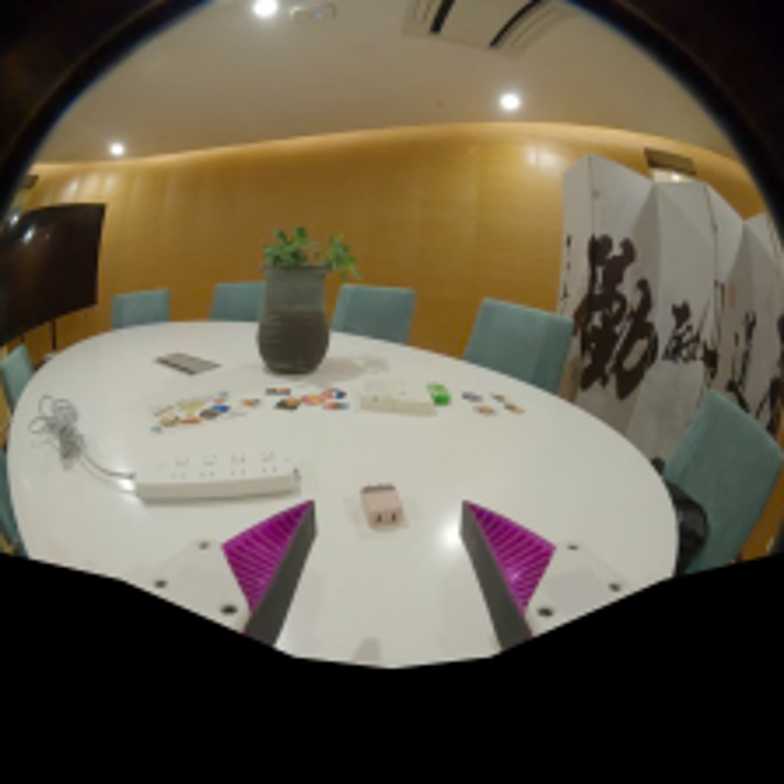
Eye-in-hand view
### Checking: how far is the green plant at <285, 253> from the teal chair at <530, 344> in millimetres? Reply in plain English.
The Euclidean distance from the green plant at <285, 253> to the teal chair at <530, 344> measures 1037mm.

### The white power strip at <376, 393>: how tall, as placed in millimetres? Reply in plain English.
As it sits, the white power strip at <376, 393> is 30mm tall.

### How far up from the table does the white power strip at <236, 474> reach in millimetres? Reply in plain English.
As it sits, the white power strip at <236, 474> is 34mm tall.

